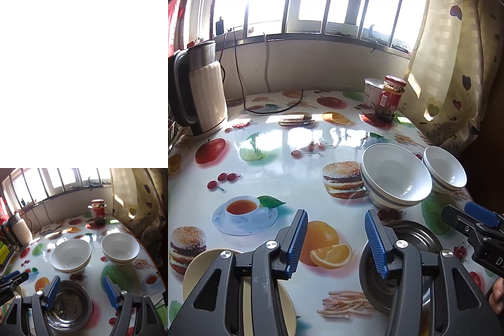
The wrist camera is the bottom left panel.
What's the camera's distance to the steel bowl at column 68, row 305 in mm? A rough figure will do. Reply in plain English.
Around 168 millimeters.
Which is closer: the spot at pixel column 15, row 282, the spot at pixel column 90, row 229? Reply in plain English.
The spot at pixel column 15, row 282 is nearer.
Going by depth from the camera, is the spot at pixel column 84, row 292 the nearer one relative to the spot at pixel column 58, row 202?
yes
